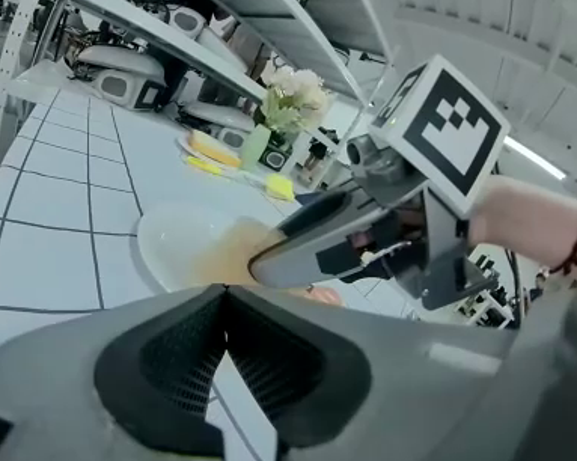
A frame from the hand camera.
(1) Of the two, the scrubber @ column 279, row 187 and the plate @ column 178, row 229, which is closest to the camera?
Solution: The plate.
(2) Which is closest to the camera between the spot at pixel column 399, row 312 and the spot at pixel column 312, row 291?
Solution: The spot at pixel column 312, row 291.
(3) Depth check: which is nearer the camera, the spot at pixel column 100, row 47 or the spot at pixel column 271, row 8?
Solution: The spot at pixel column 100, row 47.
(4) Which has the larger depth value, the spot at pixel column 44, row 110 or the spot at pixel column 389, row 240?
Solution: The spot at pixel column 44, row 110.
